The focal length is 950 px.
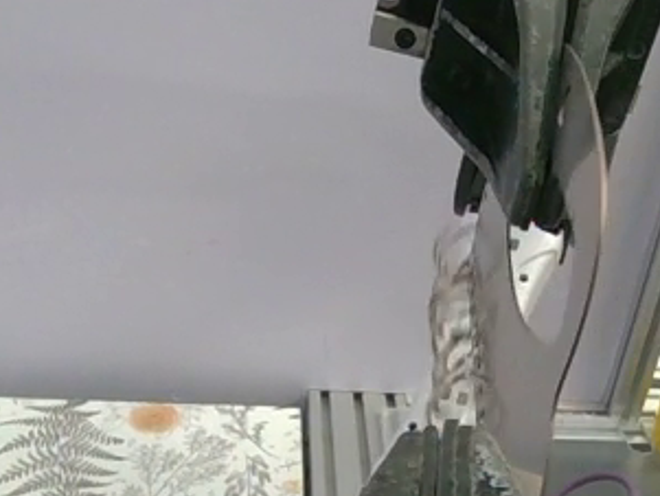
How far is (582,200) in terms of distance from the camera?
18.8 cm

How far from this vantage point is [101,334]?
82.3cm

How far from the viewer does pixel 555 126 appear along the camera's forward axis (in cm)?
19.9

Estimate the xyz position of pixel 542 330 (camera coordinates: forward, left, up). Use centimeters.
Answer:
(18.2, -4.2, -1.6)

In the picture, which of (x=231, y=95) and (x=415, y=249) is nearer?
(x=231, y=95)

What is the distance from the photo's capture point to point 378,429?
0.815 meters

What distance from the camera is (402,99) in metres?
0.744

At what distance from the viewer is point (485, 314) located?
0.654 feet

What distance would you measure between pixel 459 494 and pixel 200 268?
0.702m

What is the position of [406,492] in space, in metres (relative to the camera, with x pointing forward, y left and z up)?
(0.106, -0.009, -0.028)

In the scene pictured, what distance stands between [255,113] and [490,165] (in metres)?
0.537

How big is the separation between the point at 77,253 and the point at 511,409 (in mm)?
649

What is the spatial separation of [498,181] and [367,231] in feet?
1.900

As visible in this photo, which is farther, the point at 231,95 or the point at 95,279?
the point at 95,279

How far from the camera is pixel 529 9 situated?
20.8cm

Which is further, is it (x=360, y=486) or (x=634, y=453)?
(x=634, y=453)

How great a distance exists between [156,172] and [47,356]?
0.195 metres

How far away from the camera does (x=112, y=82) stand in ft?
2.396

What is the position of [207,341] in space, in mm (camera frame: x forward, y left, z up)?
(830, 102, -82)

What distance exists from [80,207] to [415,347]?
303mm

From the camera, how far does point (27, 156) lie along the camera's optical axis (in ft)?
2.472
